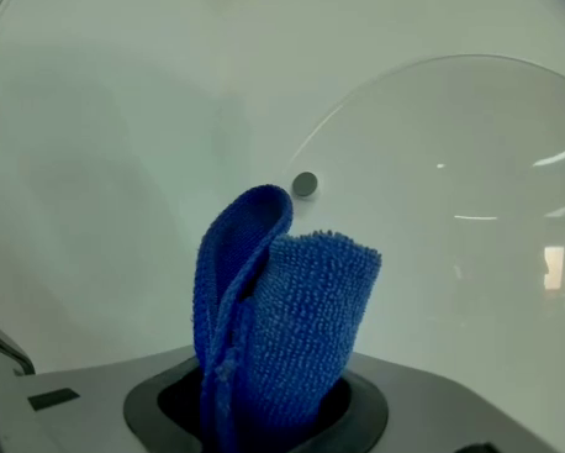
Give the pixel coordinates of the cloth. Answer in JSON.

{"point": [278, 322]}

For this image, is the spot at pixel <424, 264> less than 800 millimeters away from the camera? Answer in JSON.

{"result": true}

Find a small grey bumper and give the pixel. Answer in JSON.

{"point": [305, 184]}

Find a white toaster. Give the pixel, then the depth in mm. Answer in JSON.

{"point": null, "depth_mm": null}

